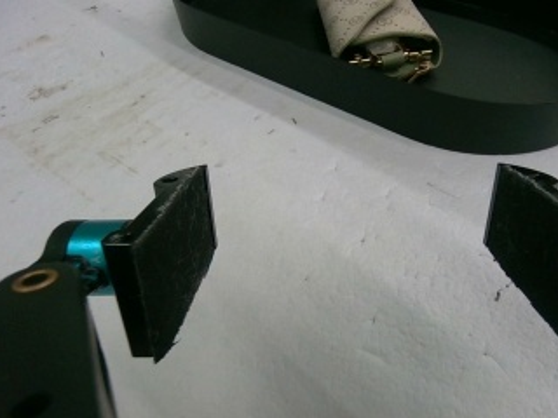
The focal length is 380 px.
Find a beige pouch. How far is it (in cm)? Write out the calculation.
Position in the image: (381, 35)
Endpoints: (328, 40), (438, 40)
Size in the image = 438 - 328 = 110 px
True size ≈ 6.2 cm
Depth = focal length × true size / size in the image = 380 × 6.2 / 110 = 21.4 cm
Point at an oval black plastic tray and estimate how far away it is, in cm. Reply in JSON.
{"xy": [517, 91], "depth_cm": 21.1}
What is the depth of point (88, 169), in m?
0.18
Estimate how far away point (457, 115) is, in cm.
16.8
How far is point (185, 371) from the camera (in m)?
0.12
